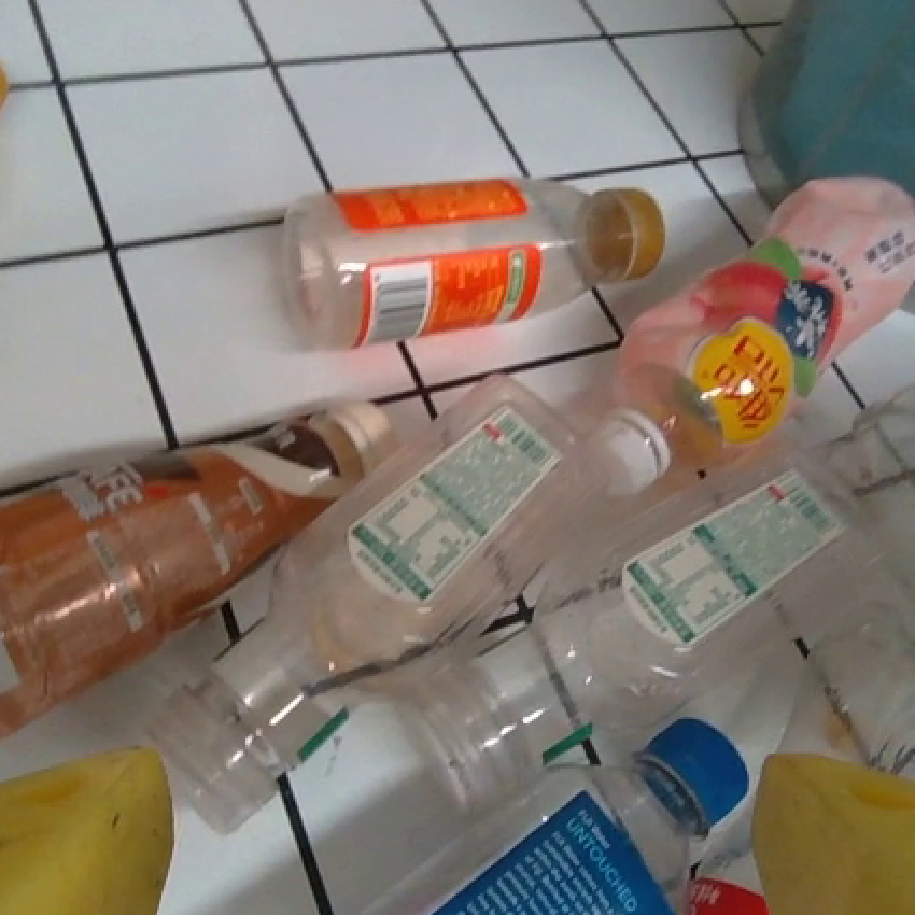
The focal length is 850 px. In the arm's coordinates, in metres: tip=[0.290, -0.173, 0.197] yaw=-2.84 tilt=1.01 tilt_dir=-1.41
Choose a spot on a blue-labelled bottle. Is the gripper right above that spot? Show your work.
Blue-labelled bottle: pixel (530, 898)
Where the gripper would land: (314, 911)
Offset right in the picture: about 0.049 m
Offset up in the picture: about 0.000 m
Picture right, in the arm's axes = (cos(yaw), sin(yaw)) = (cos(-2.84), sin(-2.84)) = (-0.955, -0.297)
Picture up, in the arm's axes = (-sin(yaw), cos(yaw)) = (0.297, -0.955)
Move = offset right * picture right + offset up * picture up = 0.049 * (-0.955, -0.297) + 0.000 * (0.297, -0.955) = (-0.047, -0.015) m
Goal = tip + move = (0.290, -0.173) + (-0.047, -0.015) = (0.243, -0.188) m
Length of the move = sqrt((-0.047)^2 + (-0.015)^2) = 0.049 m
Lined up (within 0.02 m)? 0.049 >= 0.02, so no
